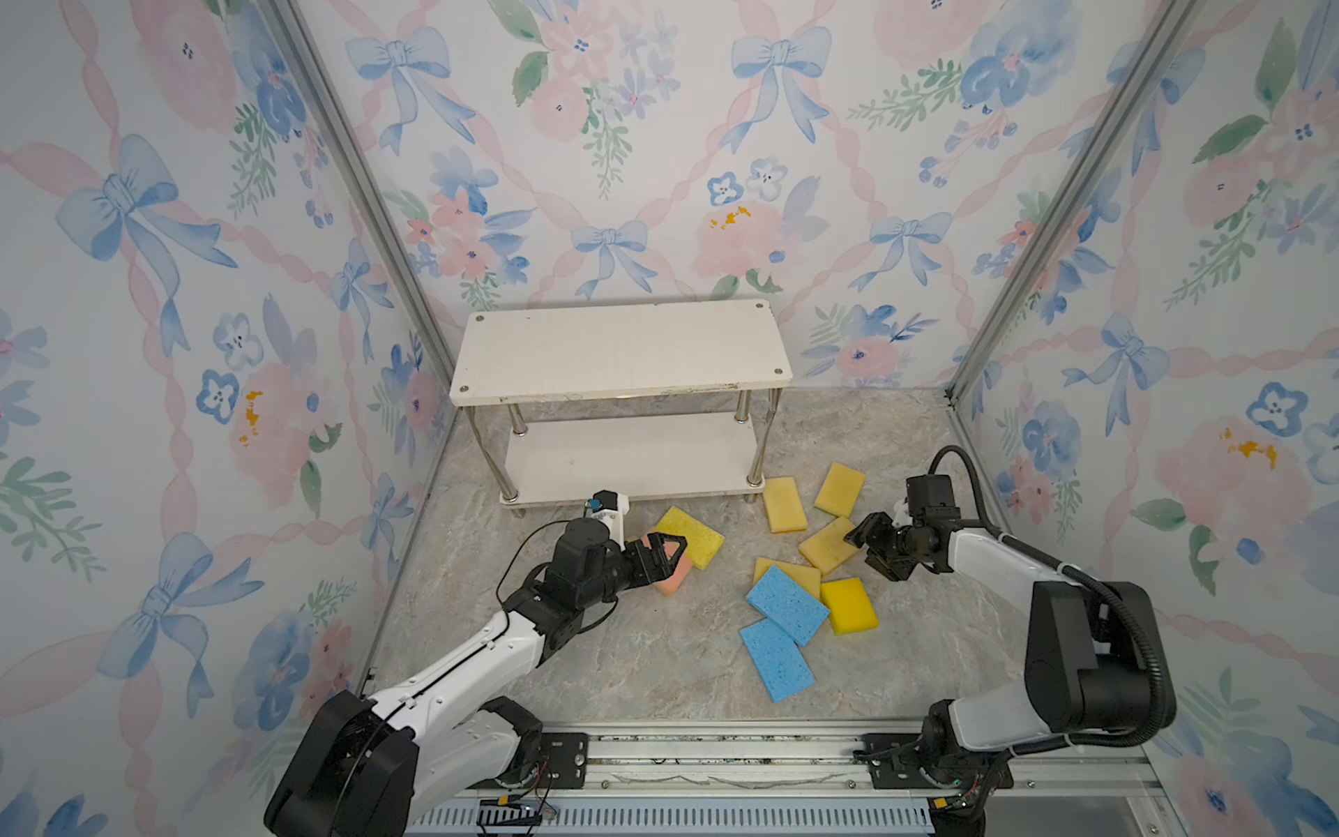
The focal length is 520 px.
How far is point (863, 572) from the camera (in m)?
0.95
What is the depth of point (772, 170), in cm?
89.0
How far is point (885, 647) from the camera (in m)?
0.87
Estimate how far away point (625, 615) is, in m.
0.90
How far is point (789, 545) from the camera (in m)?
0.98
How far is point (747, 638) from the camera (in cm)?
85.5
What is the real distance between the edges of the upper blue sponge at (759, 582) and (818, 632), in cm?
12.2
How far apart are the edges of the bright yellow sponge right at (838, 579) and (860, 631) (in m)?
0.09
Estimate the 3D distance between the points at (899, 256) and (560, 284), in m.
0.67
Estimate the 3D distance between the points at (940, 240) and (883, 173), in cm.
18.9
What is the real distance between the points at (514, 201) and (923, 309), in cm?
83.8
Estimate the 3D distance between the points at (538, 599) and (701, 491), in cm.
42.6
